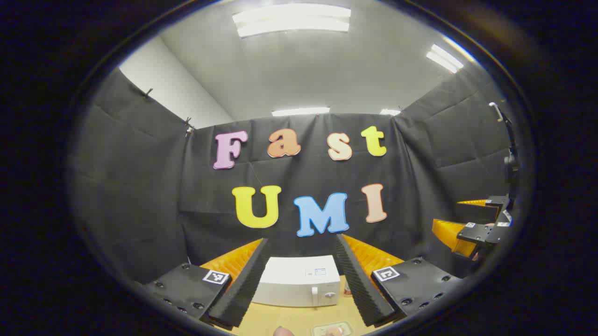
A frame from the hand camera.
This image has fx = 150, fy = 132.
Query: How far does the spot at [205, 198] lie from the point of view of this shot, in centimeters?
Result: 92.2 cm
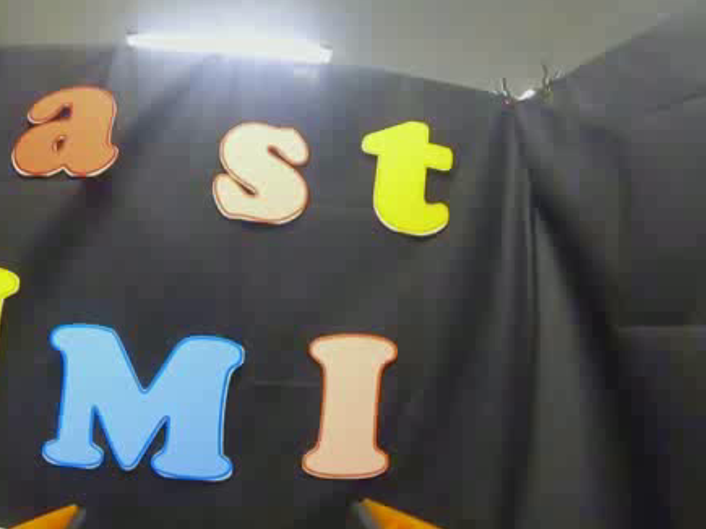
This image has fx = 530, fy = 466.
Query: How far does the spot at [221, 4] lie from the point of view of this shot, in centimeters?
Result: 244.9 cm
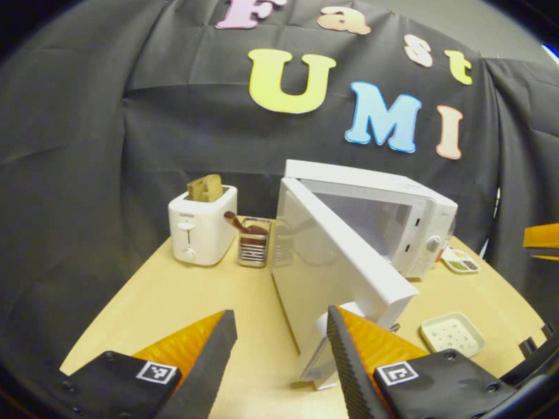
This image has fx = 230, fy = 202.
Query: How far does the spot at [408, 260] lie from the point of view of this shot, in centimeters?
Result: 51.4 cm
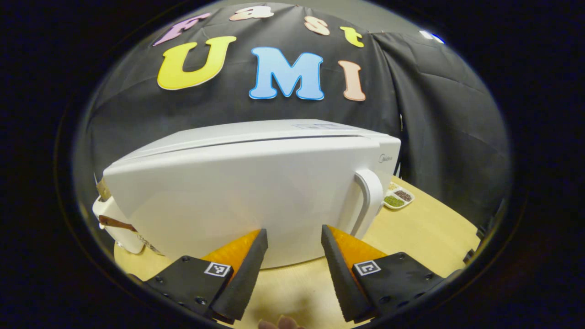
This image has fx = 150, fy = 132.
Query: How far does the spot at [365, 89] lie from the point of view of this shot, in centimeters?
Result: 70.3 cm
